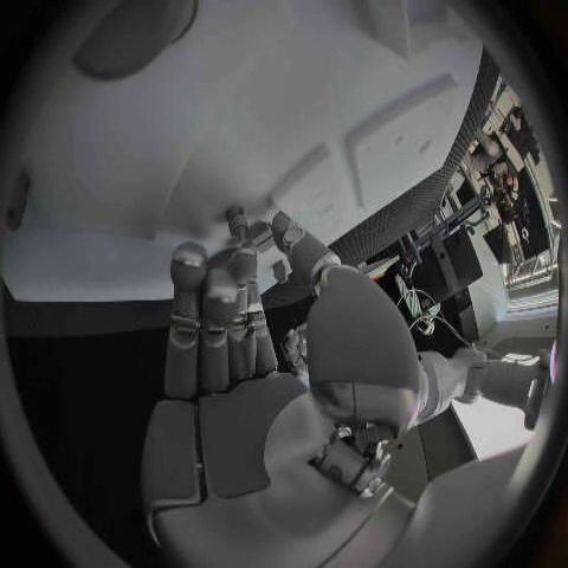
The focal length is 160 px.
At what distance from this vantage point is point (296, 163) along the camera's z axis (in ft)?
0.31

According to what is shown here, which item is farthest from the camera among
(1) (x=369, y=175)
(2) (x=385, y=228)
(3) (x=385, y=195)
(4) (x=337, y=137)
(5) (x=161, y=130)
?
(2) (x=385, y=228)

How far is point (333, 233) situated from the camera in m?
0.22

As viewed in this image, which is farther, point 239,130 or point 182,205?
point 182,205

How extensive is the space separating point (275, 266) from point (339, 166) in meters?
0.14

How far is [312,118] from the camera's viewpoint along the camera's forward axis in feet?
0.22

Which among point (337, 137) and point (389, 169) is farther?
point (389, 169)

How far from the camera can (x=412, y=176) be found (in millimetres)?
147

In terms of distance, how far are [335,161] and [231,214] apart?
0.08 metres

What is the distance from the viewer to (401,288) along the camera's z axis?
75.04 inches

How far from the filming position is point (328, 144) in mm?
87

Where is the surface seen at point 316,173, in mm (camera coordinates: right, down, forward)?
(25, -60, 97)

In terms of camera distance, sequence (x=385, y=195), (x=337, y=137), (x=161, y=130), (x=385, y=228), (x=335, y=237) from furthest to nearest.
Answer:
1. (x=385, y=228)
2. (x=335, y=237)
3. (x=385, y=195)
4. (x=337, y=137)
5. (x=161, y=130)

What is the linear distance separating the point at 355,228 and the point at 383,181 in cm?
11.3

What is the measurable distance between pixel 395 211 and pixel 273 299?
0.37 meters

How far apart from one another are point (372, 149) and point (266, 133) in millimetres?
79

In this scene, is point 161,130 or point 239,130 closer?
point 161,130

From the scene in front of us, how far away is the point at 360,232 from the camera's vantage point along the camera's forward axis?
0.908 ft

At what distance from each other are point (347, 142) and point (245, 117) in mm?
71

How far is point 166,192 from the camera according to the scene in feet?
0.20

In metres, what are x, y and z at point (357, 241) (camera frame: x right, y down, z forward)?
(0.173, -0.074, 0.323)

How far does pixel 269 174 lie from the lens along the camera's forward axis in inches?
3.71

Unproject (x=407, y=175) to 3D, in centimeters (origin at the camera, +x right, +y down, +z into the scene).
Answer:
(15.7, -10.6, 14.1)
